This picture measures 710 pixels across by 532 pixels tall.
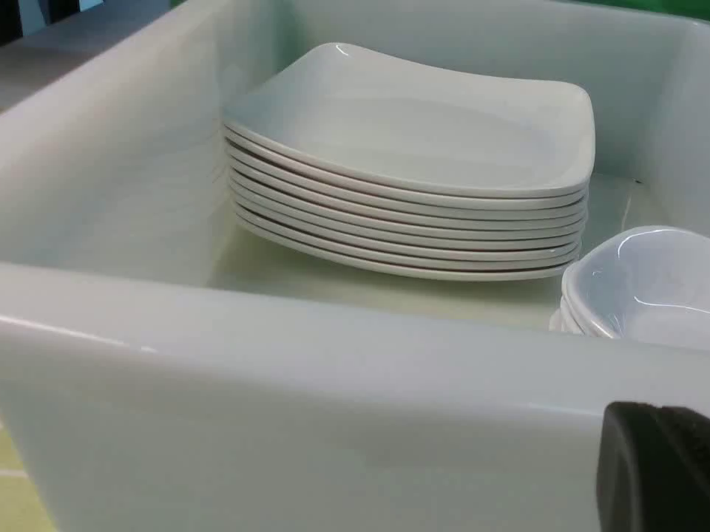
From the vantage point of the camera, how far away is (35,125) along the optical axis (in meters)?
0.267

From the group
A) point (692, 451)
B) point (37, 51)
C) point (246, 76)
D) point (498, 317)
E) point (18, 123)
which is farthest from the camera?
point (37, 51)

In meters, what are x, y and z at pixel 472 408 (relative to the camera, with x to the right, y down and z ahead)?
(0.024, 0.030, 0.138)

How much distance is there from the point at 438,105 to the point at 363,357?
39.9cm

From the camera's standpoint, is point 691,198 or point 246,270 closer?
point 246,270

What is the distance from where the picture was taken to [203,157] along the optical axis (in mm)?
409

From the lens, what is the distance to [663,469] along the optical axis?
0.088 meters

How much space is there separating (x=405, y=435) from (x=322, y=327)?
33mm

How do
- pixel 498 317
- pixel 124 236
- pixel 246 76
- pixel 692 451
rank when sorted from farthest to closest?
pixel 246 76 → pixel 498 317 → pixel 124 236 → pixel 692 451

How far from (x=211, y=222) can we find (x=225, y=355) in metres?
0.283

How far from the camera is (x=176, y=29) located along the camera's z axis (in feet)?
1.276

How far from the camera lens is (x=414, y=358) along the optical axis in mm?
149

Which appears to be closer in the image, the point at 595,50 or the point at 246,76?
the point at 246,76

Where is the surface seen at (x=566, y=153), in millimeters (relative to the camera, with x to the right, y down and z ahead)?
(141, -76, 440)

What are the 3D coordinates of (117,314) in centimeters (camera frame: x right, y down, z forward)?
(-5.5, 1.1, 16.1)

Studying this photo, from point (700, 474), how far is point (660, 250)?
0.828 ft

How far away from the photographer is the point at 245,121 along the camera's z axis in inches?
16.36

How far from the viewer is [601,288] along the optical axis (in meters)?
0.286

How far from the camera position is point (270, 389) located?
0.146 m

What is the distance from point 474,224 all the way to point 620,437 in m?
0.299

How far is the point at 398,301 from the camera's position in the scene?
417 millimetres

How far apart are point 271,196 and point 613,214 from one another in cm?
30.8

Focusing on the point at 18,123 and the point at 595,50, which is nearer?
the point at 18,123
